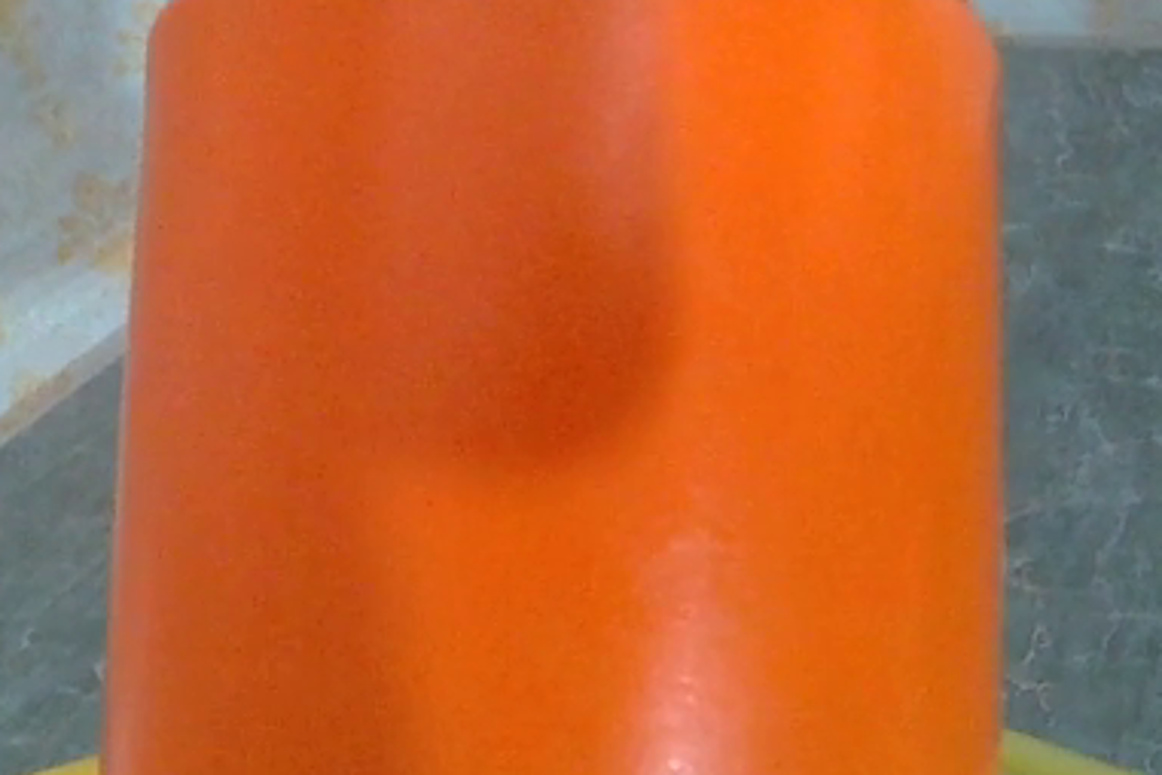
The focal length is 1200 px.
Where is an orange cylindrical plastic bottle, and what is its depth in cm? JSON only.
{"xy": [556, 703], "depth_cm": 5.1}
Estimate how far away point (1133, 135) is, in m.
0.483
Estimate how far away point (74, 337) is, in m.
0.564
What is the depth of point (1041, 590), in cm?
30.7
